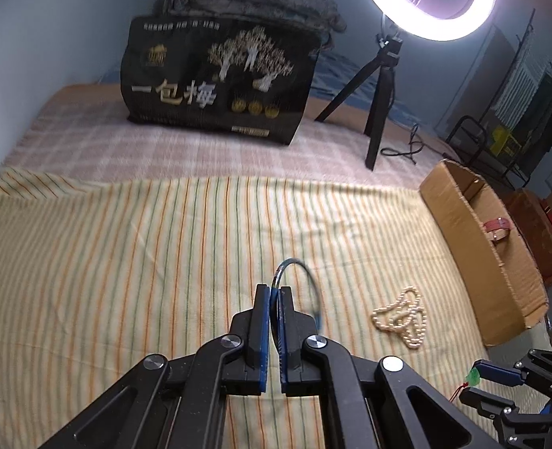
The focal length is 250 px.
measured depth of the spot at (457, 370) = 16.2 centimetres.
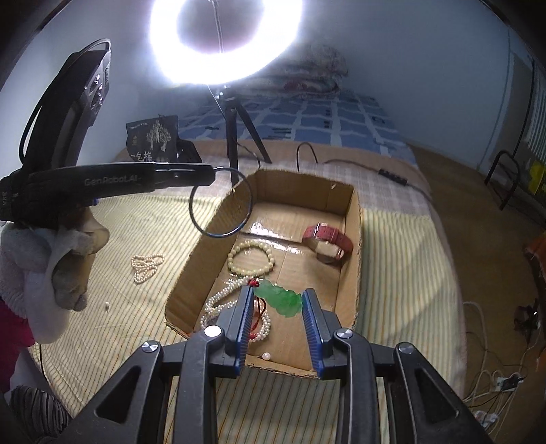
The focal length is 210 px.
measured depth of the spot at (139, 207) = 37.9 centimetres.
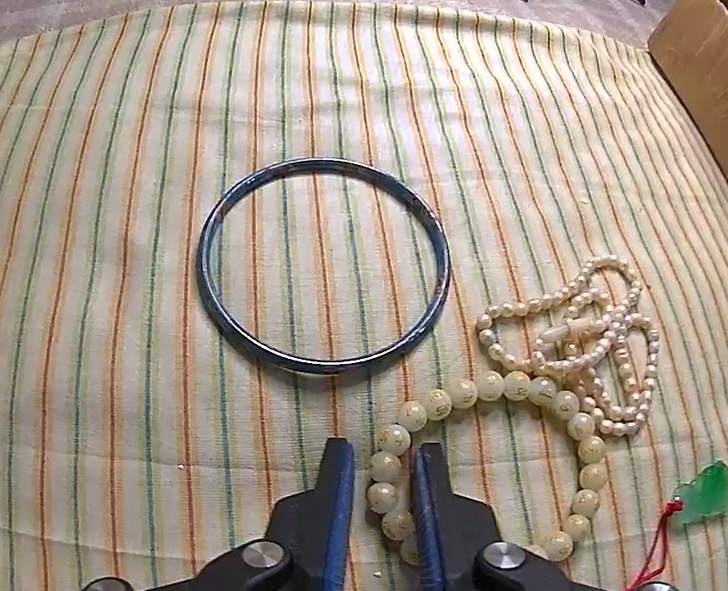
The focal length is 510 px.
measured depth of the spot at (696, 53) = 20.6 centimetres.
